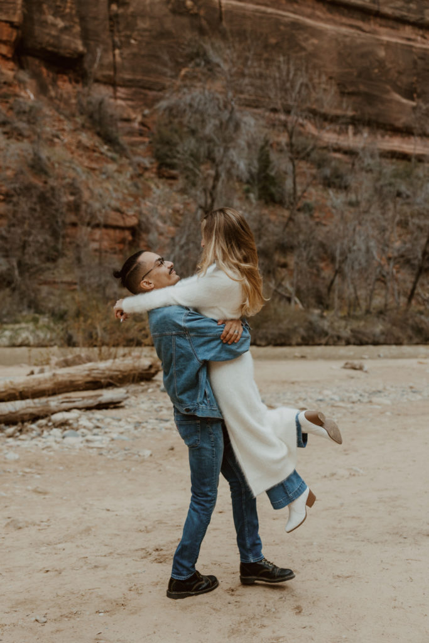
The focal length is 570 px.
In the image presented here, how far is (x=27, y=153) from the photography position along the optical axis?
24.3m

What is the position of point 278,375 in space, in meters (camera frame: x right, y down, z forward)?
(1.33, 1.11, 11.85)

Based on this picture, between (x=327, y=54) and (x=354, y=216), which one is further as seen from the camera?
(x=327, y=54)

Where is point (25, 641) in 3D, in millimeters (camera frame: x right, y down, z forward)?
(-732, 1239, 2213)

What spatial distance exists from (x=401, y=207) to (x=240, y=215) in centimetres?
3273

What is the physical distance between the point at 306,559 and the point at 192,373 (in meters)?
1.34

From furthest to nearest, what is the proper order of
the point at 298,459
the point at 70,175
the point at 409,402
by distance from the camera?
1. the point at 70,175
2. the point at 409,402
3. the point at 298,459

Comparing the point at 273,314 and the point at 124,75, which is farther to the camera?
the point at 124,75

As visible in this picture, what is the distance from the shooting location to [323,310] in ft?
83.4

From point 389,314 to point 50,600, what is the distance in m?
22.2

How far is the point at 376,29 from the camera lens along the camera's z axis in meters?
36.9

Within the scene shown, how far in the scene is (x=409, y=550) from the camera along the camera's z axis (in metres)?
3.08

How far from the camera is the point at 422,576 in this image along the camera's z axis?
8.93ft

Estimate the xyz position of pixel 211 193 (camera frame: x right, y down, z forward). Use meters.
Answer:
(-0.09, -4.82, 21.53)

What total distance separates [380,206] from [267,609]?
30044mm

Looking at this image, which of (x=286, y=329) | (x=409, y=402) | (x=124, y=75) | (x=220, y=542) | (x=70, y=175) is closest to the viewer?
(x=220, y=542)

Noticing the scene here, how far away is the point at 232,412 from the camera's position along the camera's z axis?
98.3 inches

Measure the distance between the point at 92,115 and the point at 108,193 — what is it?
6.08 m

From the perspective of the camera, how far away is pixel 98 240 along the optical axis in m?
24.8

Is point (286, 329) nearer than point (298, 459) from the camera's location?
No

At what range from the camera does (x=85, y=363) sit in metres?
9.61

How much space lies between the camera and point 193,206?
95.6 ft

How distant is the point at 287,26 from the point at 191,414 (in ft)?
118
